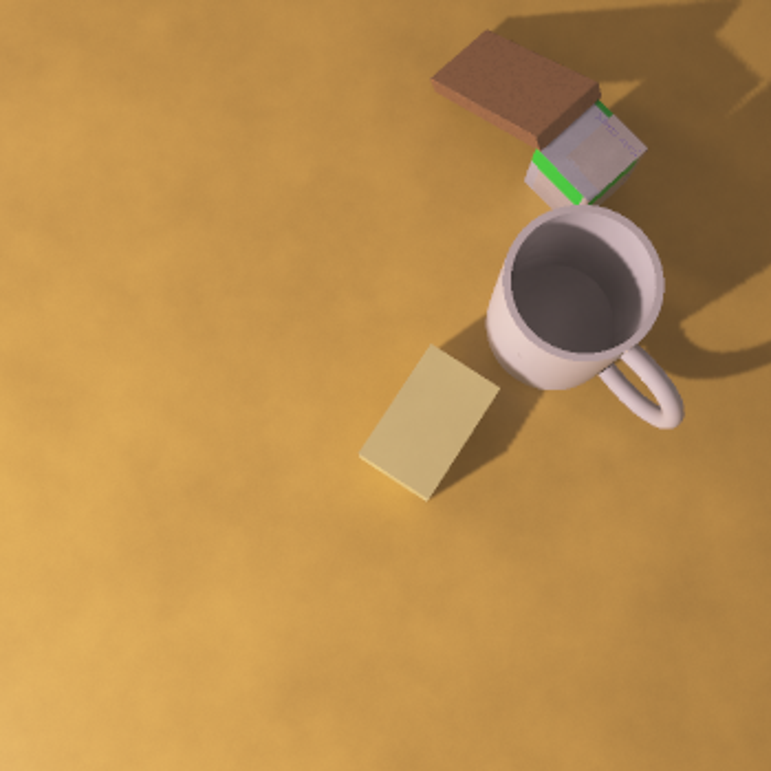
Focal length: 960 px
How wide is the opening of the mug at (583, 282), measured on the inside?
0.064 m
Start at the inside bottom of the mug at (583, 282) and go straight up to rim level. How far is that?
0.080 m
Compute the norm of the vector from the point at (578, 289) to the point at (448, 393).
0.094 m
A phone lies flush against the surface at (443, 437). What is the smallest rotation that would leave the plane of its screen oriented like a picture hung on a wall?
90 degrees
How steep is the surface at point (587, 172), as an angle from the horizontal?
0 degrees
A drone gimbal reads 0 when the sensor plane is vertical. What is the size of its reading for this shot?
81 degrees
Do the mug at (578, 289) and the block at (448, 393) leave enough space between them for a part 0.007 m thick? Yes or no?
yes
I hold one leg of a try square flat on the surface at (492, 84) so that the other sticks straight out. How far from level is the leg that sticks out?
58 degrees
